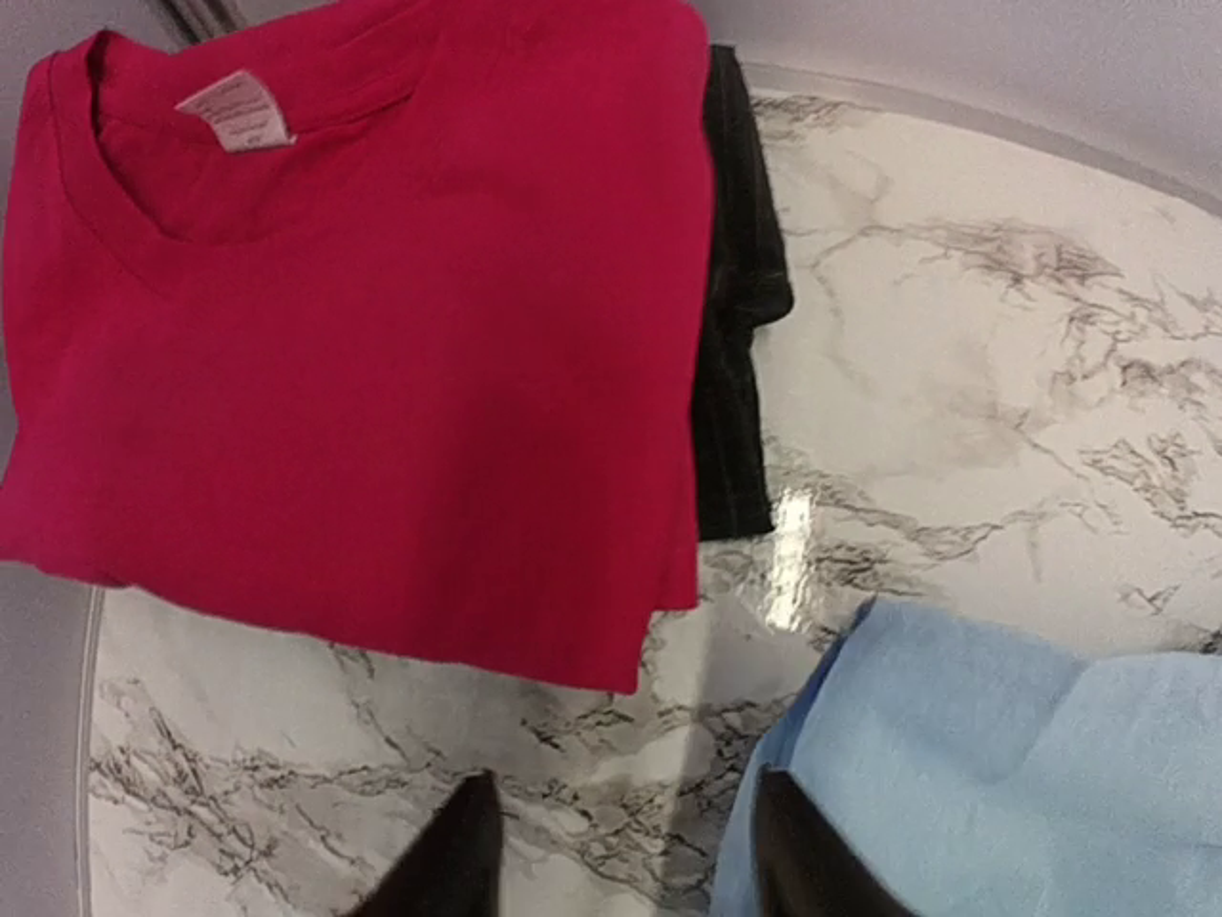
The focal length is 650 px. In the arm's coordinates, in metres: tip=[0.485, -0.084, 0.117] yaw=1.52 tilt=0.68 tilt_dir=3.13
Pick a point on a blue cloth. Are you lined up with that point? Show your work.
Blue cloth: pixel (1007, 774)
Where the gripper would land, going straight down: (642, 718)
Error right in the picture ≈ 0.119 m
Error up in the picture ≈ -0.027 m
Picture right, in the arm's axes = (cos(yaw), sin(yaw)) = (cos(1.52), sin(1.52)) = (0.051, 0.999)
Picture up, in the arm's axes = (-sin(yaw), cos(yaw)) = (-0.999, 0.051)
Move = error right * picture right + error up * picture up = 0.119 * (0.051, 0.999) + (-0.027) * (-0.999, 0.051) = (0.033, 0.118) m
Goal = tip + move = (0.485, -0.084) + (0.033, 0.118) = (0.518, 0.034) m
Distance to move = sqrt(0.033^2 + 0.118^2) = 0.123 m
Lined up (within 0.02 m)? 0.123 >= 0.02, so no
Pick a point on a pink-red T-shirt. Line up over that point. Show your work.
Pink-red T-shirt: pixel (354, 377)
Where the gripper would land, going straight down: (642, 718)
Error right in the picture ≈ -0.070 m
Error up in the picture ≈ 0.091 m
Picture right, in the arm's axes = (cos(yaw), sin(yaw)) = (cos(1.52), sin(1.52)) = (0.051, 0.999)
Picture up, in the arm's axes = (-sin(yaw), cos(yaw)) = (-0.999, 0.051)
Move = error right * picture right + error up * picture up = -0.070 * (0.051, 0.999) + 0.091 * (-0.999, 0.051) = (-0.094, -0.065) m
Goal = tip + move = (0.485, -0.084) + (-0.094, -0.065) = (0.391, -0.149) m
Distance to move = sqrt((-0.094)^2 + (-0.065)^2) = 0.114 m
Lined up before moving (within 0.02 m)? 0.114 >= 0.02, so no
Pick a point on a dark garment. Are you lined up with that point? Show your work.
Dark garment: pixel (749, 295)
Where the gripper would land, going straight down: (642, 718)
Error right in the picture ≈ 0.038 m
Error up in the picture ≈ 0.133 m
Picture right, in the arm's axes = (cos(yaw), sin(yaw)) = (cos(1.52), sin(1.52)) = (0.051, 0.999)
Picture up, in the arm's axes = (-sin(yaw), cos(yaw)) = (-0.999, 0.051)
Move = error right * picture right + error up * picture up = 0.038 * (0.051, 0.999) + 0.133 * (-0.999, 0.051) = (-0.131, 0.045) m
Goal = tip + move = (0.485, -0.084) + (-0.131, 0.045) = (0.354, -0.039) m
Distance to move = sqrt((-0.131)^2 + 0.045^2) = 0.139 m
Lined up (within 0.02 m)? 0.139 >= 0.02, so no
